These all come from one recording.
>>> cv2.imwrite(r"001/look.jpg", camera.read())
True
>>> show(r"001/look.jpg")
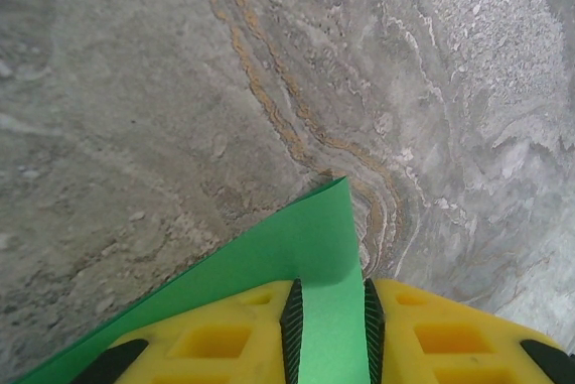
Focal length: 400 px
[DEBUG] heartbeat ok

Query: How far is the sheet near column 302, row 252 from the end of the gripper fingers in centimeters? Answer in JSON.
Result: {"value_cm": 1.4}
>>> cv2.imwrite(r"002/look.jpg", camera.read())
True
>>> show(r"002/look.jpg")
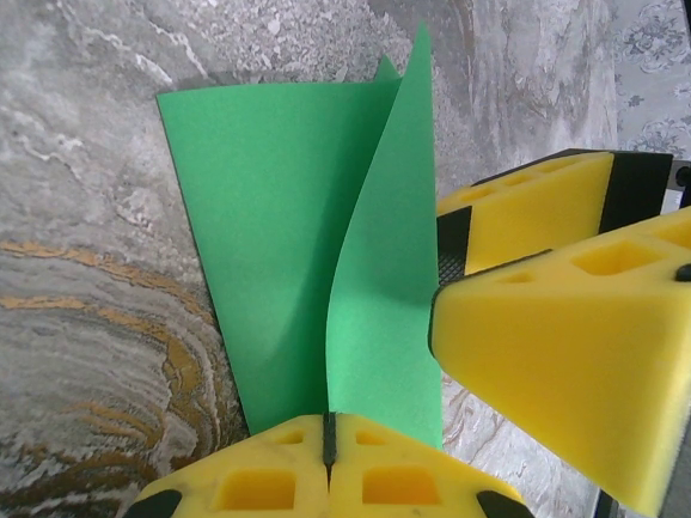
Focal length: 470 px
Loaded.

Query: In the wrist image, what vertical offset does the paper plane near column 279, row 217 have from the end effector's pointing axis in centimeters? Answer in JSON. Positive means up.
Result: {"up_cm": 4.1}
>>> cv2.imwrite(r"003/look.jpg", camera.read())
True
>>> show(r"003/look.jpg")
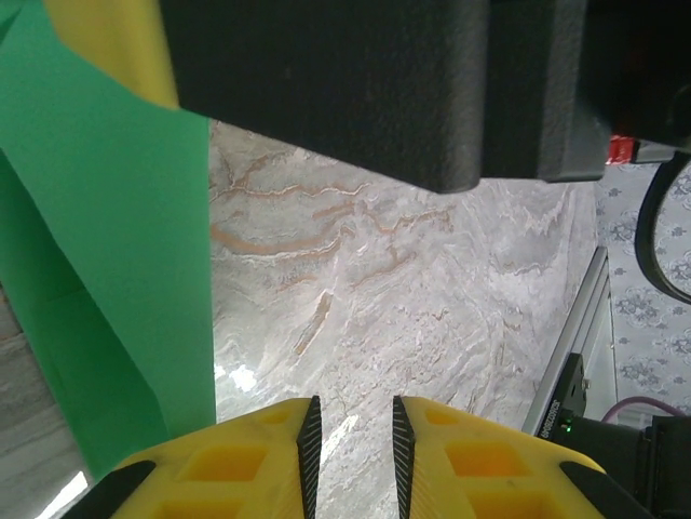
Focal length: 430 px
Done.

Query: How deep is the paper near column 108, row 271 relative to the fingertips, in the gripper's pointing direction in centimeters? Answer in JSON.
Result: {"value_cm": 1.3}
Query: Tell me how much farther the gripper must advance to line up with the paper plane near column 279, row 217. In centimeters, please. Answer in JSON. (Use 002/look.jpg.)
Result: {"value_cm": 1.7}
